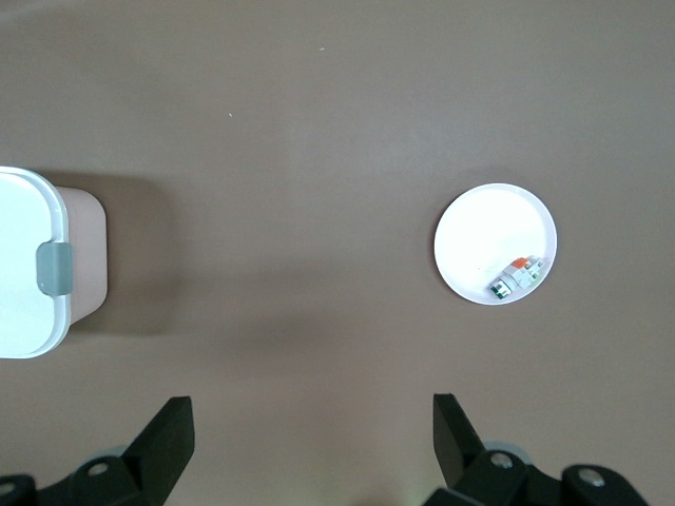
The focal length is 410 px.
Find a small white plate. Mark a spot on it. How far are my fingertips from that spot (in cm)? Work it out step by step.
Where the fingertips would meet: pixel (312, 403), depth ≈ 16.4 cm
Small white plate: pixel (496, 224), depth ≈ 62.1 cm
Forward = object depth - fingertip depth = 62.1 - 16.4 = 45.7 cm
Right of the fingertips ≈ 24.9 cm
Down from the fingertips ≈ -10.6 cm
Total distance = √(forward² + right² + down²) = √(45.7² + 24.9² + (-10.6)²) = 53.1 cm
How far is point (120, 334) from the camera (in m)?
0.665
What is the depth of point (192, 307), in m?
0.656
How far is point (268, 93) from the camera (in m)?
0.609
